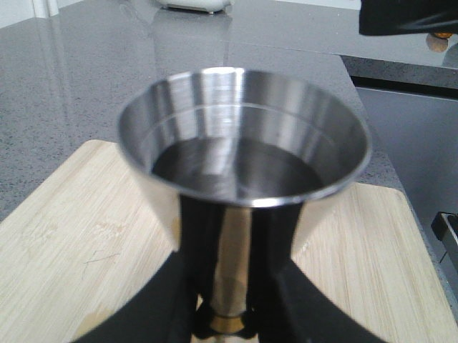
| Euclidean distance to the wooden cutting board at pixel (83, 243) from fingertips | 13.8 cm |
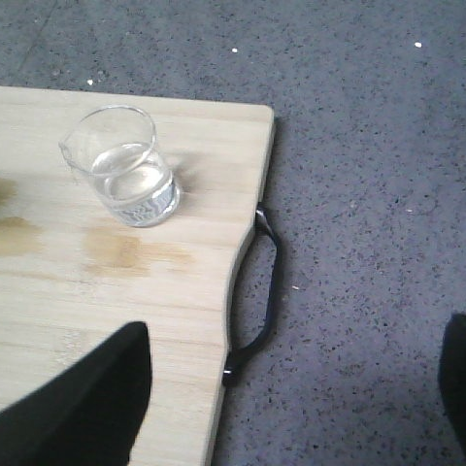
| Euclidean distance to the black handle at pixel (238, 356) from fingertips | 15.0 cm |
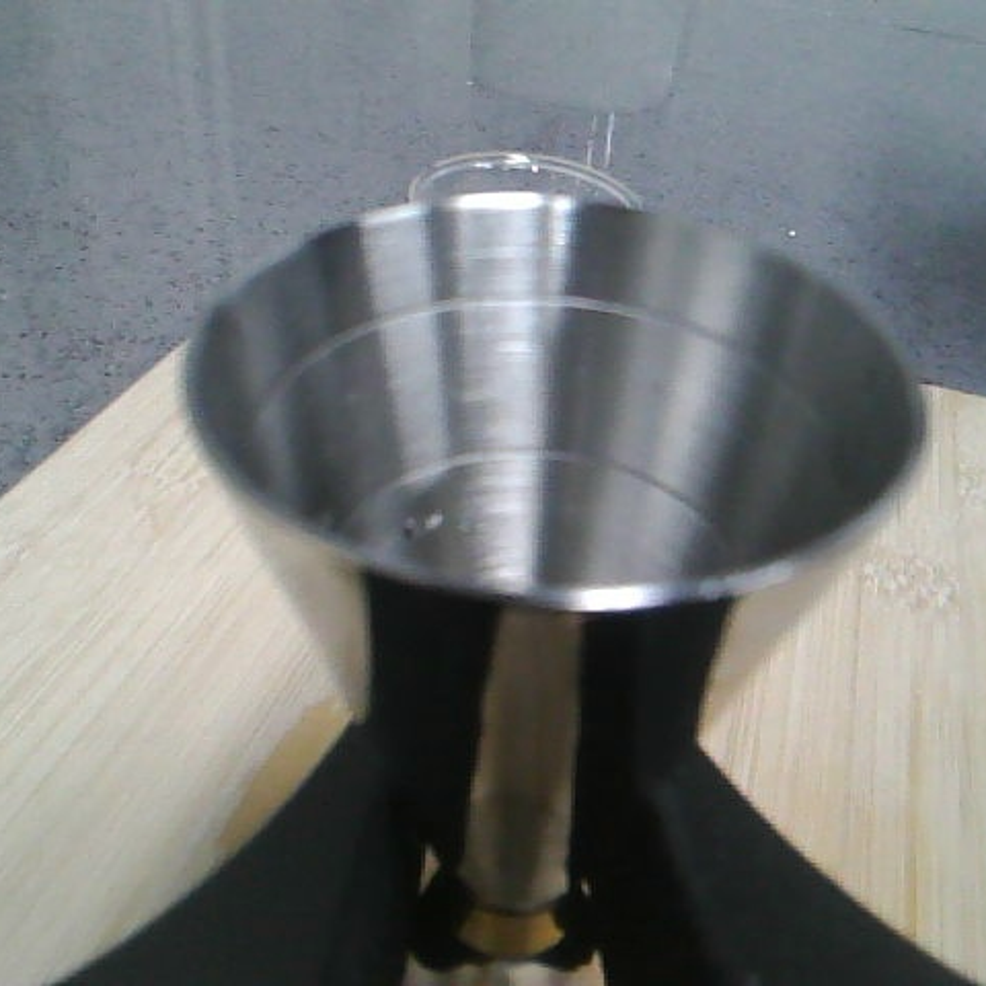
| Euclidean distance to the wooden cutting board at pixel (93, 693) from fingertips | 9.8 cm |
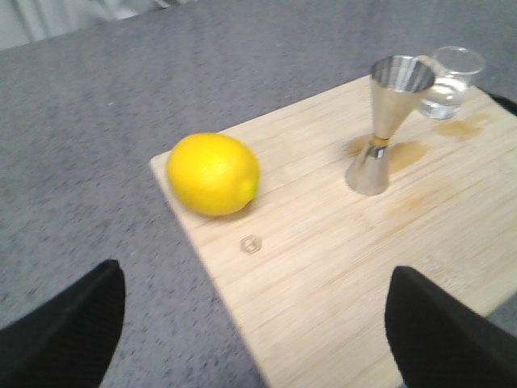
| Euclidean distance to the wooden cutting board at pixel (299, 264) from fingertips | 20.7 cm |
